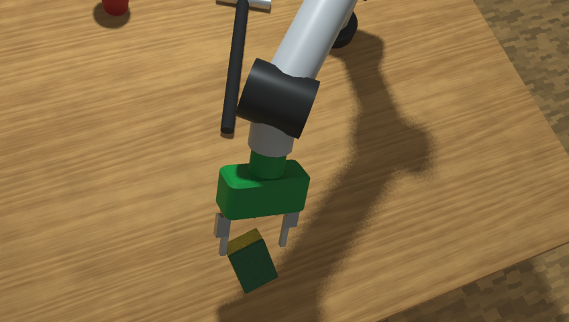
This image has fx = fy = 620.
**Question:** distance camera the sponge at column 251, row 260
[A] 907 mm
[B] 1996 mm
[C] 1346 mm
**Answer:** A

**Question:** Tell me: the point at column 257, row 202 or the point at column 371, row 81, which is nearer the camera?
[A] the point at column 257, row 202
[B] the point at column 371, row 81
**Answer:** A

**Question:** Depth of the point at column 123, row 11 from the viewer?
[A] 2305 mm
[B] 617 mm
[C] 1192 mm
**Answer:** C

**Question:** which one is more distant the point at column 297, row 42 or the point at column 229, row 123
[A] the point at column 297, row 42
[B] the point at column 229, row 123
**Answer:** B

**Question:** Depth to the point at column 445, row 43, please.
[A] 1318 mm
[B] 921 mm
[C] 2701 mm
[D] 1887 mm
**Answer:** A

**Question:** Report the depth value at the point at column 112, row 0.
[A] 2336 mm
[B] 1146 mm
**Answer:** B

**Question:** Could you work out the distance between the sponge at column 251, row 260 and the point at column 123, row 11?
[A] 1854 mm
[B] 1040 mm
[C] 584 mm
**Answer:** C

